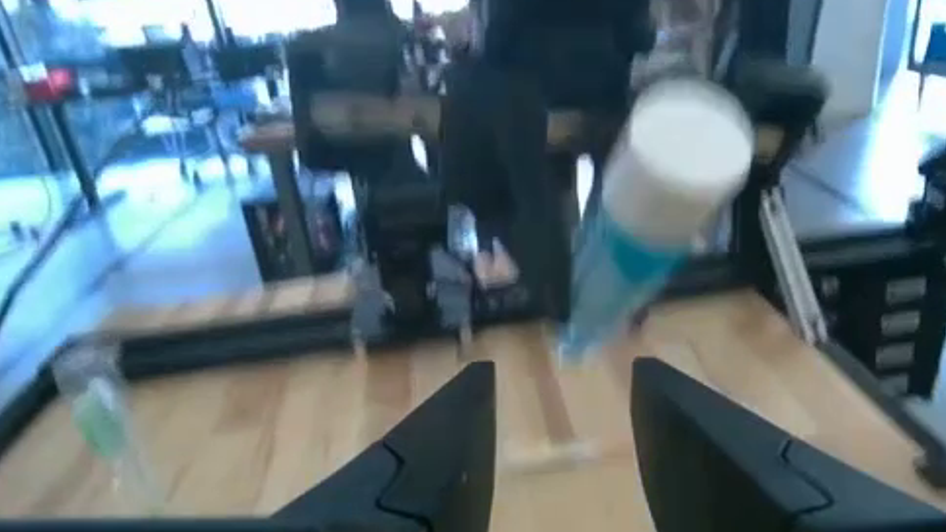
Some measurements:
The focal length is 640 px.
For a straight-on approach to the white cap near (x=679, y=163), shift the end effector 0.8 inches to the right and 1.3 inches up.
